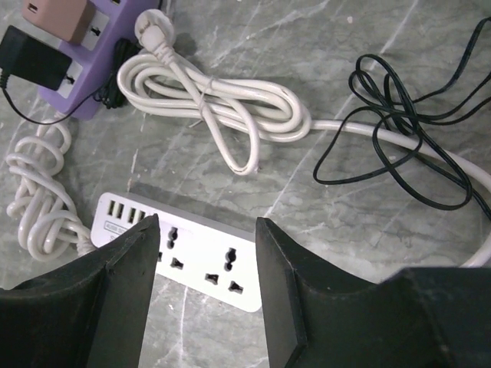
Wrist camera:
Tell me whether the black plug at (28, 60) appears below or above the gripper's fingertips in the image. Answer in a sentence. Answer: The black plug at (28, 60) appears above the gripper's fingertips in the image.
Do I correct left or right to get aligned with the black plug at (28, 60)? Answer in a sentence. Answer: Horizontally, the black plug at (28, 60) is offset from the gripper to the left.
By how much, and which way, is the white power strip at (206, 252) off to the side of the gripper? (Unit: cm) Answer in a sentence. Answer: Relative to the jaws, the side-to-side position of the white power strip at (206, 252) is 0.5 cm left.
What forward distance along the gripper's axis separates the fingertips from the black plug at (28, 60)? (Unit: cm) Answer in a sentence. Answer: The fingertips would draw even with the black plug at (28, 60) after a forward move of 17.6 cm.
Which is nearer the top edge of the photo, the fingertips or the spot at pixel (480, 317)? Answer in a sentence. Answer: The fingertips are closer to the top edge than the spot at pixel (480, 317).
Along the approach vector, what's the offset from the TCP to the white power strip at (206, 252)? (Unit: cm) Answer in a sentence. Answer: The forward distance from the fingertips along the approach axis to the white power strip at (206, 252) is 3.7 cm.
